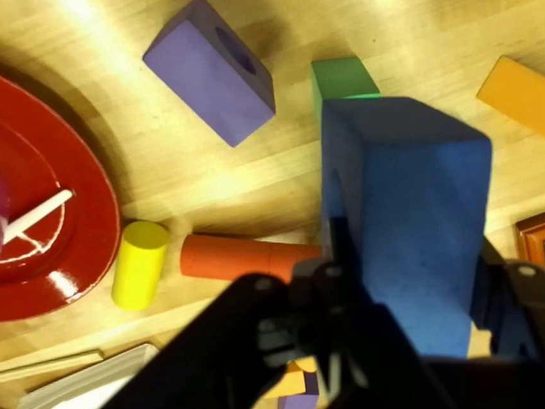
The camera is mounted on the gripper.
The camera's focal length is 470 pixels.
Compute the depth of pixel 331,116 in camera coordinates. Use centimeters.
About 17.8 cm.
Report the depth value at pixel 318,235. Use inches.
About 17.3 in.
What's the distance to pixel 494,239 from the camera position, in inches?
About 17.8 in.
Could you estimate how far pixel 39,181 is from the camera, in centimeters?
About 39.2 cm.
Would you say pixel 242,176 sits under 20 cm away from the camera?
Nope.
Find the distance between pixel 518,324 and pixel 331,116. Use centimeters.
About 10.3 cm.
